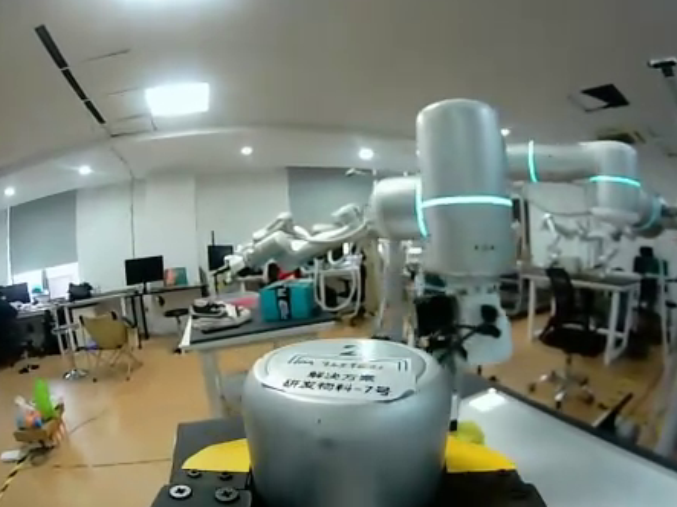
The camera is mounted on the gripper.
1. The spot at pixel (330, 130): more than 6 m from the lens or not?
No.
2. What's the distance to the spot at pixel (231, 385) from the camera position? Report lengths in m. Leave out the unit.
2.13
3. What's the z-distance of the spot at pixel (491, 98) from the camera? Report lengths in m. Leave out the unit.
2.92
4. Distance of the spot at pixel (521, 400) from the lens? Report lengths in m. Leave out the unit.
0.52
